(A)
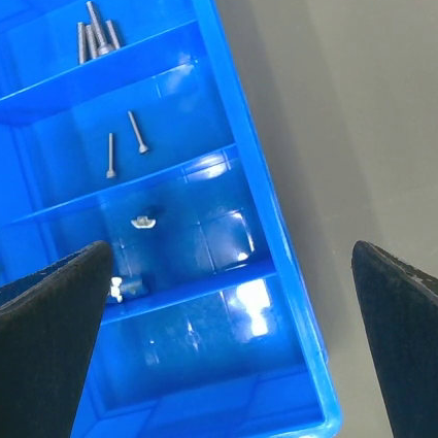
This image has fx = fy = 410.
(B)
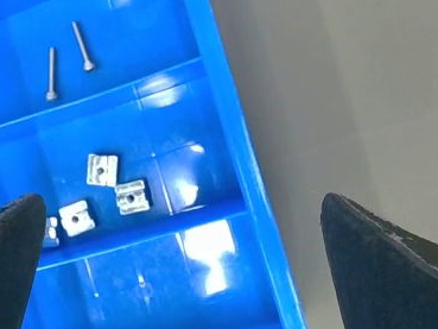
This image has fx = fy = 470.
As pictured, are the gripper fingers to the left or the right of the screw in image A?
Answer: Right
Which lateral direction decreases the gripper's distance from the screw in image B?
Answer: Left
